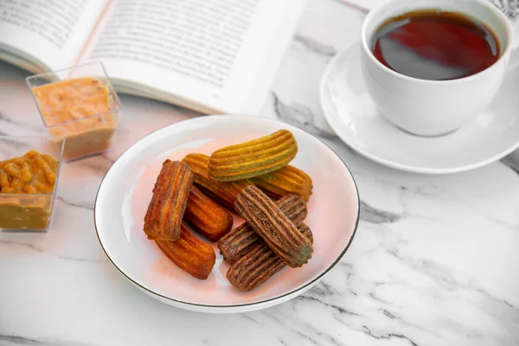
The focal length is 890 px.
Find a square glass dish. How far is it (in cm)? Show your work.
Location: (78, 108)
Edges: (55, 71), (103, 151)
Size in the image = sqrt((103 - 55)^2 + (151 - 71)^2) = 93 px
Physical size ≈ 6.6 cm
Depth = focal length * physical size / size in the image = 890 * 6.6 / 93 = 63.2 cm
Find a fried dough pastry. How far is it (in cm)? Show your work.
Location: (253, 157)
Edges: (208, 171), (297, 143)
Size in the image = sqrt((297 - 208)^2 + (171 - 143)^2) = 93 px
Physical size ≈ 5.9 cm
Depth = focal length * physical size / size in the image = 890 * 5.9 / 93 = 56.5 cm
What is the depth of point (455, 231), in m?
0.574
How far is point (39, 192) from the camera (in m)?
0.571
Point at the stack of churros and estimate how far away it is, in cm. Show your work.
Location: (240, 194)
Edges: (145, 223), (308, 199)
Size in the image = sqrt((308 - 145)^2 + (223 - 199)^2) = 165 px
Physical size ≈ 10.2 cm
Depth = focal length * physical size / size in the image = 890 * 10.2 / 165 = 55.0 cm
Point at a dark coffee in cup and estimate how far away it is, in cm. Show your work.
Location: (435, 44)
Edges: (371, 42), (499, 48)
Size in the image = sqrt((499 - 371)^2 + (48 - 42)^2) = 128 px
Physical size ≈ 8.5 cm
Depth = focal length * physical size / size in the image = 890 * 8.5 / 128 = 59.1 cm
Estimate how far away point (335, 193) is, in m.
0.570
